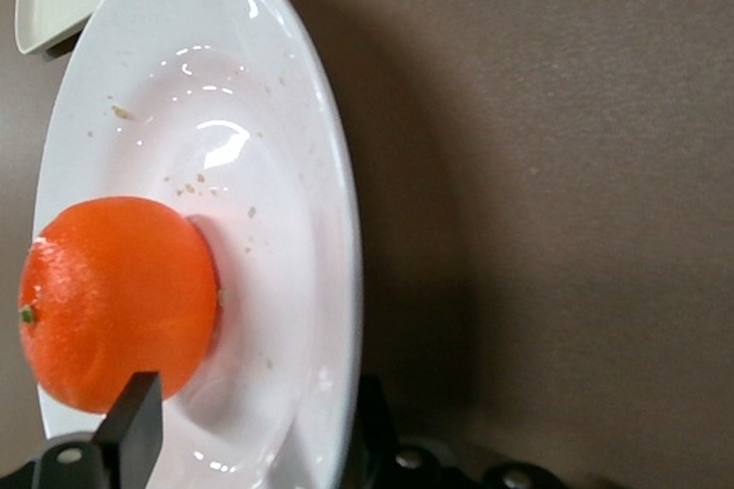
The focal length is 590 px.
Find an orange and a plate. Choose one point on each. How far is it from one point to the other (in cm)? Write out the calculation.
Orange: pixel (118, 296), depth: about 18.6 cm
Plate: pixel (195, 105), depth: about 23.2 cm
Gap across the image: about 6.9 cm
Depth gap = 23.2 - 18.6 = 4.6 cm
Total distance = sqrt(gap across the image^2 + depth gap^2) = sqrt(6.9^2 + 4.6^2) = 8.3 cm
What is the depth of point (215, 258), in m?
0.221
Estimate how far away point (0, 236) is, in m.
0.486
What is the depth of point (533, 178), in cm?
13.0
